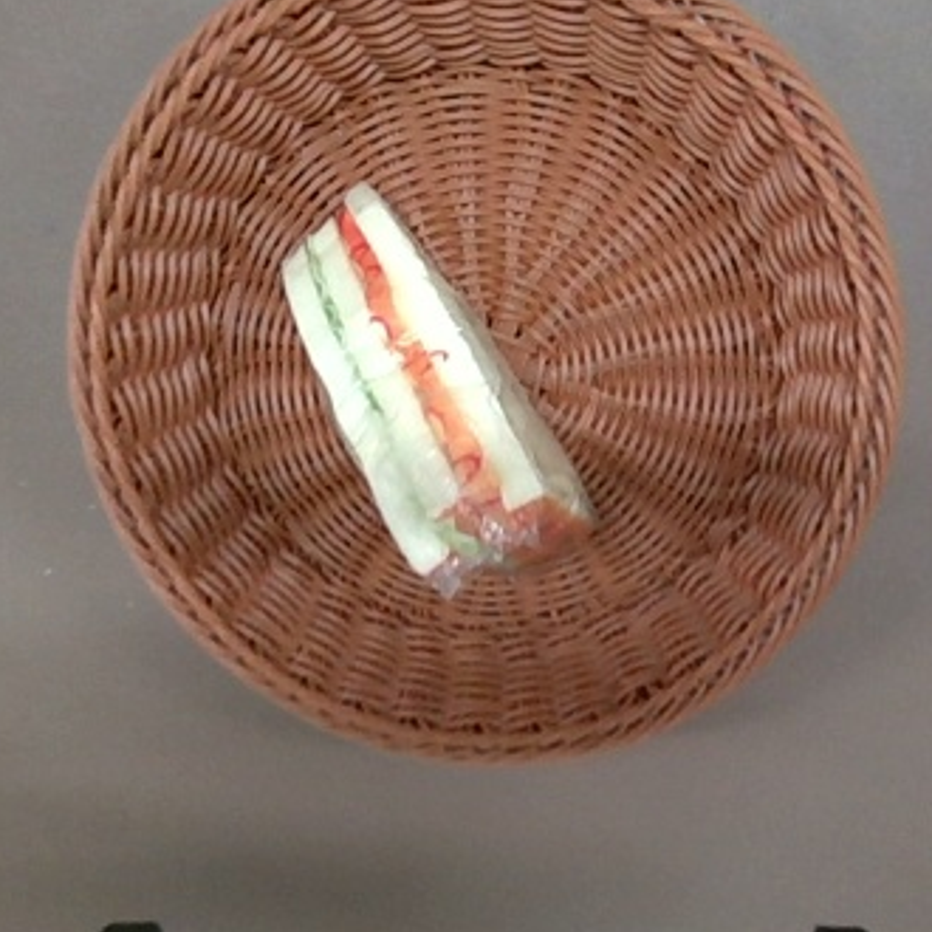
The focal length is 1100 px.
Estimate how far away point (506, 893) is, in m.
0.512
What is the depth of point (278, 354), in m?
0.423
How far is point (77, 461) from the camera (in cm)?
45.0
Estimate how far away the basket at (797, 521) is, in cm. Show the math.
Physical size: about 28.7 cm
Edges: (72, 338), (899, 338)
Size in pixels = 899 - 72 = 827 px
Distance from the camera = focal length * physical size / size in pixels = 1100 * 28.7 / 827 = 38.2 cm
